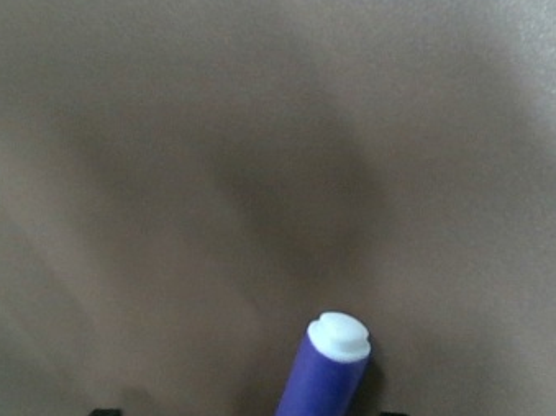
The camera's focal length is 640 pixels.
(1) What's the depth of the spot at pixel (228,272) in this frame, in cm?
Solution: 14.5
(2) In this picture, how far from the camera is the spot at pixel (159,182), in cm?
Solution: 14.1
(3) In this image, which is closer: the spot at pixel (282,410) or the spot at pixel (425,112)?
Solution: spot at pixel (425,112)
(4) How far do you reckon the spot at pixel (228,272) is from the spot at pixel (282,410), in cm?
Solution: 3.4
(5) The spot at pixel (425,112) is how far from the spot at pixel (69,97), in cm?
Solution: 7.6
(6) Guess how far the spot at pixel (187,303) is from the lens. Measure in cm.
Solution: 14.9
